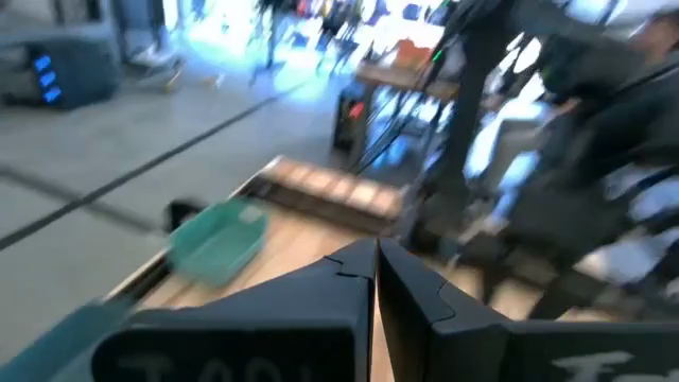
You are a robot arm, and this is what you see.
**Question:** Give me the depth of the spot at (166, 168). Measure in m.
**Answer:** 2.31 m

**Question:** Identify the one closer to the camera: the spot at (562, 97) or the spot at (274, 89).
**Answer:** the spot at (562, 97)

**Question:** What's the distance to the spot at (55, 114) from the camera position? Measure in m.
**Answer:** 2.76 m

